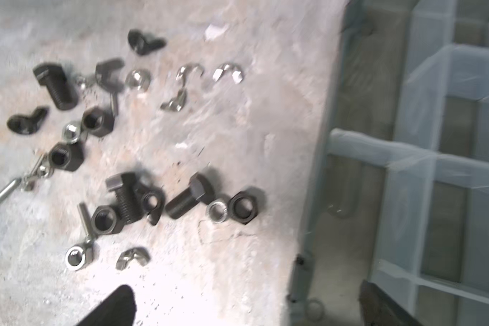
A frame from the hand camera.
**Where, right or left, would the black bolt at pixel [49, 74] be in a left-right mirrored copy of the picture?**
right

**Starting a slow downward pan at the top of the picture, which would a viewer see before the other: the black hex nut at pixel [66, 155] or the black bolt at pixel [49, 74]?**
the black bolt

